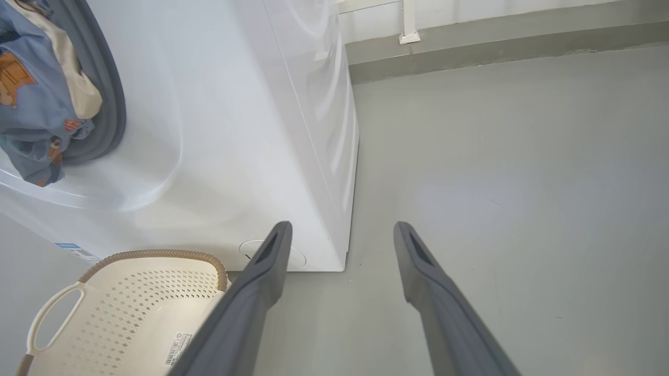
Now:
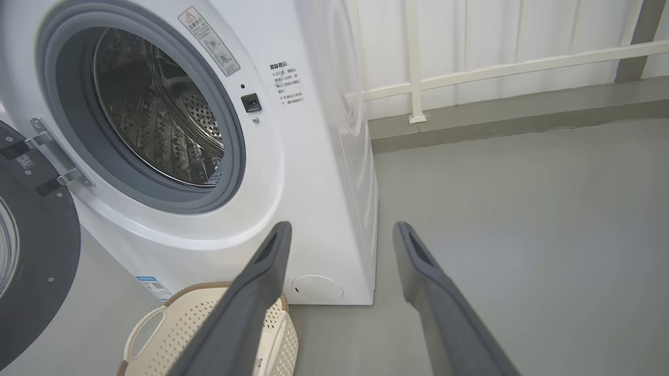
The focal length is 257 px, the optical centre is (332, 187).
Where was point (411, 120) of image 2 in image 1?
[401, 39]
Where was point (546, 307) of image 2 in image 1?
[558, 272]
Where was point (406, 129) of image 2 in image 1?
[395, 52]
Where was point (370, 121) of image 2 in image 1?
[350, 43]
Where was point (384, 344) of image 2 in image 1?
[356, 318]
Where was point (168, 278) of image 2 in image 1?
[92, 245]
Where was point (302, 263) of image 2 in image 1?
[246, 227]
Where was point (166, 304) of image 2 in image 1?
[82, 279]
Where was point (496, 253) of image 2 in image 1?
[498, 204]
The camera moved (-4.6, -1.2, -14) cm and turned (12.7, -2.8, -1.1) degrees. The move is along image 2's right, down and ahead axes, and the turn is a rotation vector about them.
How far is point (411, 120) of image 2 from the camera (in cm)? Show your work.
In image 1: (401, 39)
Lens distortion: small
Corrected for the turn = (401, 39) rotated by (-12.7, 2.8, 1.1) degrees = (410, 107)
Shift in y = 107 - 120 = -13 px
Pixels from centre = 107 - 187 = -80 px
Depth = (focal length * move down - pixels from centre * move ahead) / shift = (257 * (-1.2) - (-80) * (-14)) / (-13) = (-308.4 - 1120) / (-13) = -1428.4 / (-13) = 109.9 cm
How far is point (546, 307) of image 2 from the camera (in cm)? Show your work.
In image 1: (558, 272)
Lens distortion: too large to triangulate
Depth by eye ~ 45.1 cm
